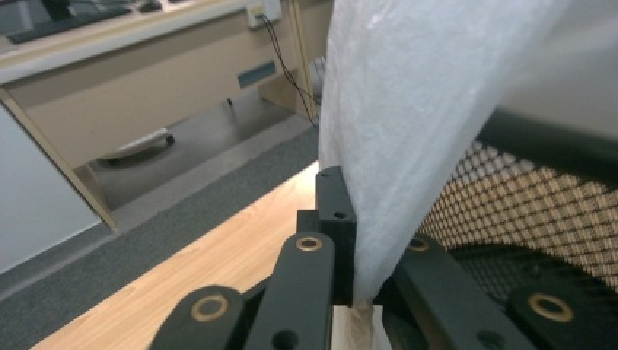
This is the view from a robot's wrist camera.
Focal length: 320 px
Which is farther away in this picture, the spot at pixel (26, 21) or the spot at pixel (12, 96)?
It would be the spot at pixel (26, 21).
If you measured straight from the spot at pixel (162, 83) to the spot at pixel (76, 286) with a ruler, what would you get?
It's about 0.83 m.
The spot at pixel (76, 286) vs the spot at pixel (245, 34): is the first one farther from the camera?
Nope.
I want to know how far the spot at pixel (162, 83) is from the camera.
1.28 m from the camera.
